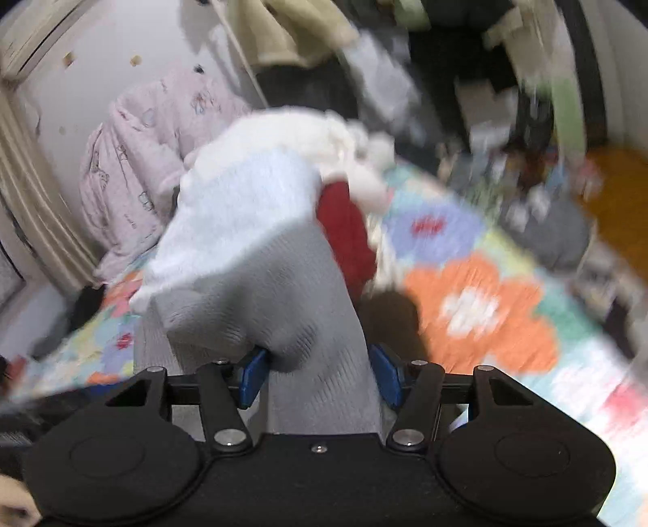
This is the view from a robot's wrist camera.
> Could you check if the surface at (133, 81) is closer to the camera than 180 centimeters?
yes
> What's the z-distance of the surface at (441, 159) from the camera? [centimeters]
125.8 centimeters
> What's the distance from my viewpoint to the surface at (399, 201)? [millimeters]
482 millimeters
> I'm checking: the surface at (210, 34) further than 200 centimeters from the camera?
no
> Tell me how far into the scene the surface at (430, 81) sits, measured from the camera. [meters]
1.009 meters
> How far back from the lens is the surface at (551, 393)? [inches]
6.3 inches
